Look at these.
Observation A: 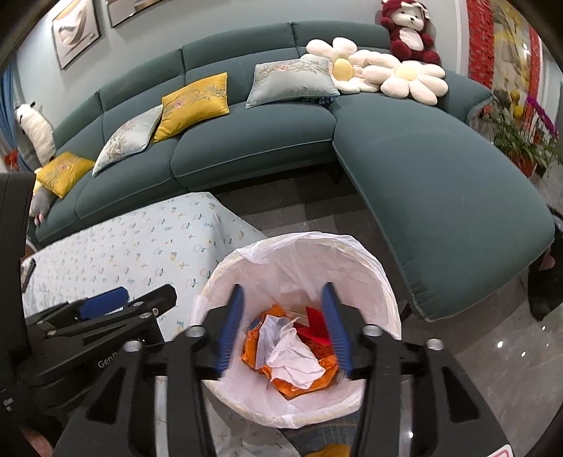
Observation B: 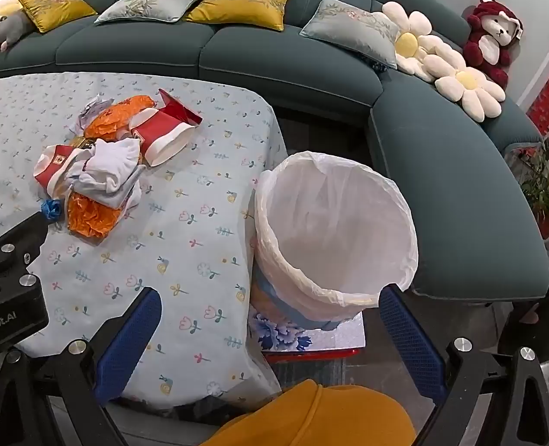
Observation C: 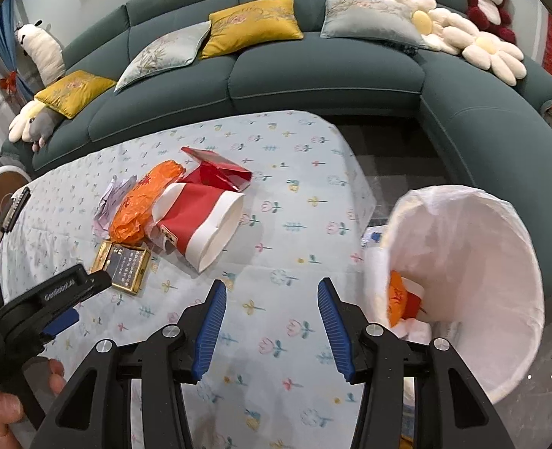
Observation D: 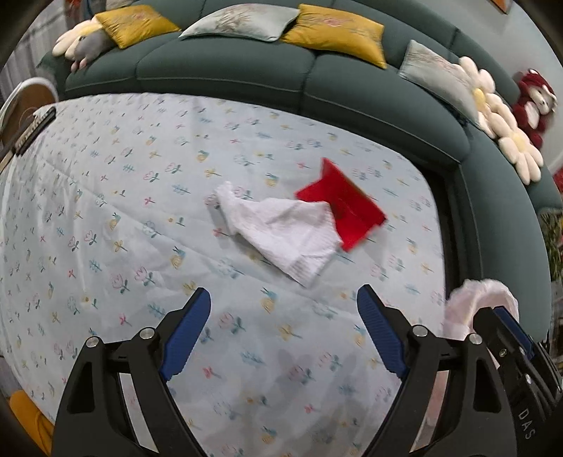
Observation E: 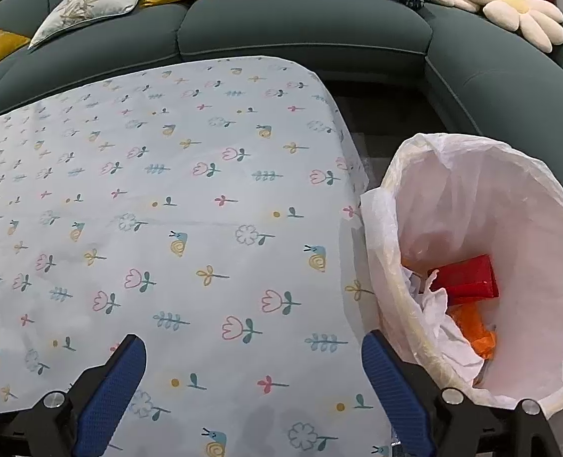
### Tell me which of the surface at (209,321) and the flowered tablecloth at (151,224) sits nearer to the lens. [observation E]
the surface at (209,321)

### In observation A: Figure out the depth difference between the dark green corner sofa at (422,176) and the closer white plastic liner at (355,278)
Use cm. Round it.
~16 centimetres

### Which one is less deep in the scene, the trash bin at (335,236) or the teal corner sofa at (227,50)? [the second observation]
the trash bin

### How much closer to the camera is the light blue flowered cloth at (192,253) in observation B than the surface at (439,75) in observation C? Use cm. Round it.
24 centimetres

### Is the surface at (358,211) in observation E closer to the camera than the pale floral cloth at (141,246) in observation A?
yes

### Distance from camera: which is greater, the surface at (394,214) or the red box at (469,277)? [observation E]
the red box at (469,277)

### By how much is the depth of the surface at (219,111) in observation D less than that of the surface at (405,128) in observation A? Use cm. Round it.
31 centimetres

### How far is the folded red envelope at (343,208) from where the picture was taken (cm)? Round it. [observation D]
~25 centimetres

